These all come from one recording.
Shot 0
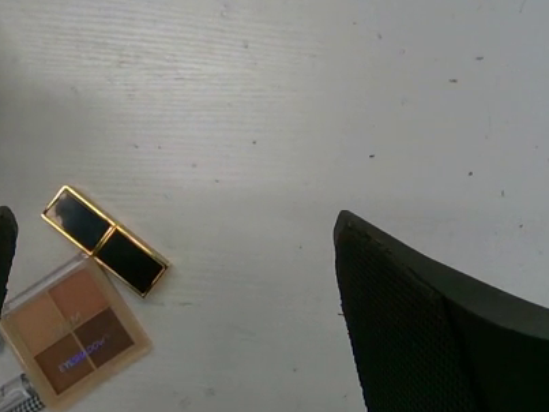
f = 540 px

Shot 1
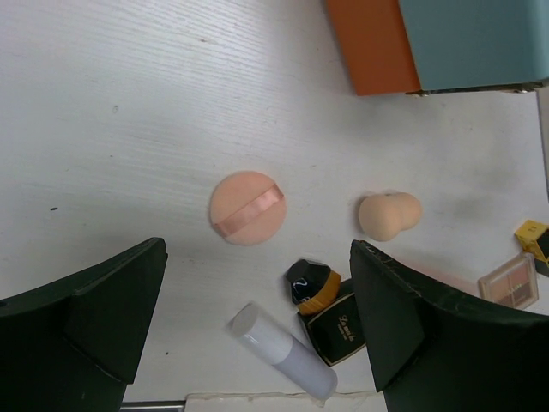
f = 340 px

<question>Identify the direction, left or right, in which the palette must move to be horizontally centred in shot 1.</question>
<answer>Left.</answer>
